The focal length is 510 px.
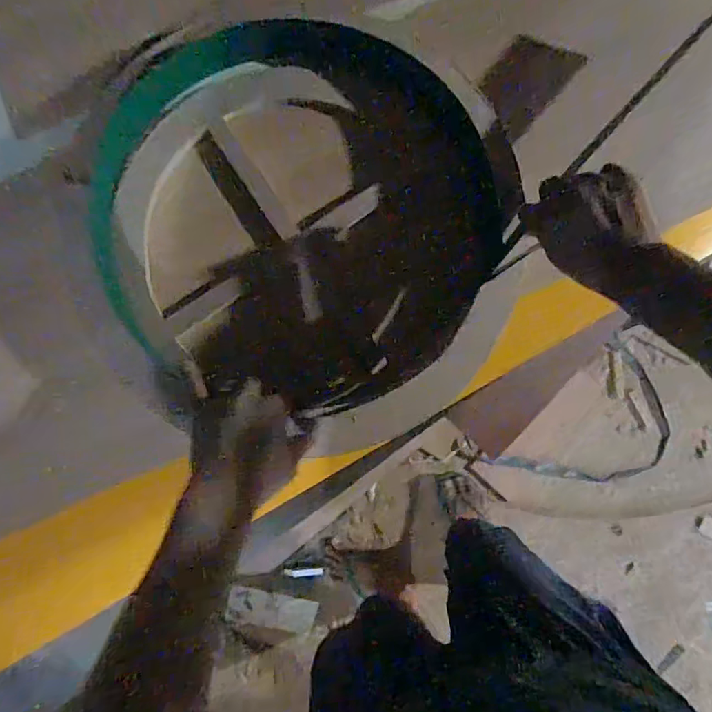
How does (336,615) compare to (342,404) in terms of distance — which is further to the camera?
(336,615)

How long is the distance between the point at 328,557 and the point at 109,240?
100.4 cm

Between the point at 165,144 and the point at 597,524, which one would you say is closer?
the point at 165,144

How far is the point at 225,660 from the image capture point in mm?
1254

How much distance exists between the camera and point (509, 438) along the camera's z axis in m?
1.343

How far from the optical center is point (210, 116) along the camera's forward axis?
59.1cm

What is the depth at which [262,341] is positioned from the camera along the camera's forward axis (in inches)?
22.87

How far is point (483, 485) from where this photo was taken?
1.327 m

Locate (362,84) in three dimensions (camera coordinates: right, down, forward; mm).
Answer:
(8, -304, 586)

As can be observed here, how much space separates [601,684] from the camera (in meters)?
0.465

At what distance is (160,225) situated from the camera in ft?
1.921

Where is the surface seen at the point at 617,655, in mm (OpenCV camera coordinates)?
(248, 284, 477)

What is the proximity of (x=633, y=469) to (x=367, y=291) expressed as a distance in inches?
44.18

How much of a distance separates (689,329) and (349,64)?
0.448 meters

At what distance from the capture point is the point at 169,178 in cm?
59.0

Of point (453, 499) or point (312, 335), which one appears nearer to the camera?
point (312, 335)

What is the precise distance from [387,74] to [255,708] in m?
1.382

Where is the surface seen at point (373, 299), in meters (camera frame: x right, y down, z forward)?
(0.020, -0.064, 0.588)

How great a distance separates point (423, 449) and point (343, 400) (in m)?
0.804

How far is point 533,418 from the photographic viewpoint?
1.346m

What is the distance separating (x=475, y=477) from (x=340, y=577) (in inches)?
16.97
